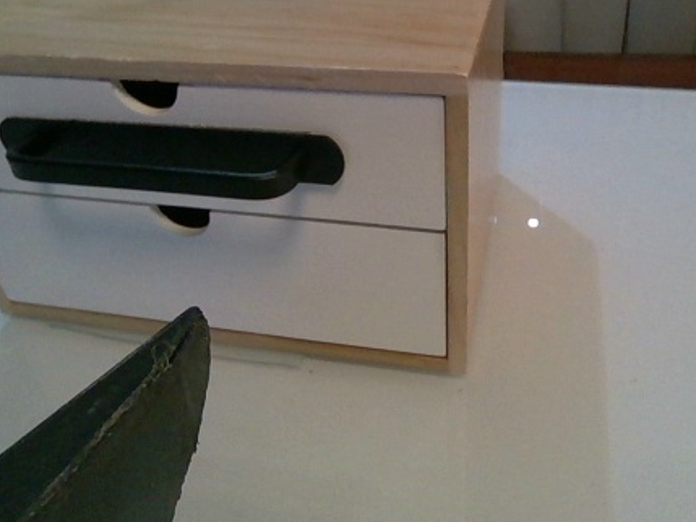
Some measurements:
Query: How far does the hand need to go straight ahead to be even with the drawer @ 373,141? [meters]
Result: 0.220 m along the approach axis.
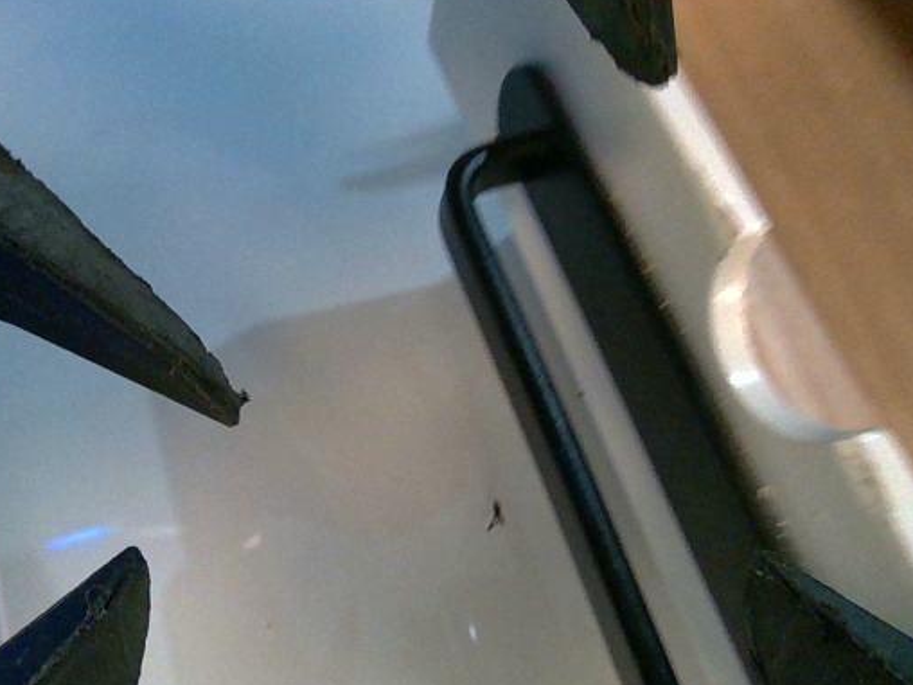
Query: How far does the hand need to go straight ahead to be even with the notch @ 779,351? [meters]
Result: 0.111 m along the approach axis.
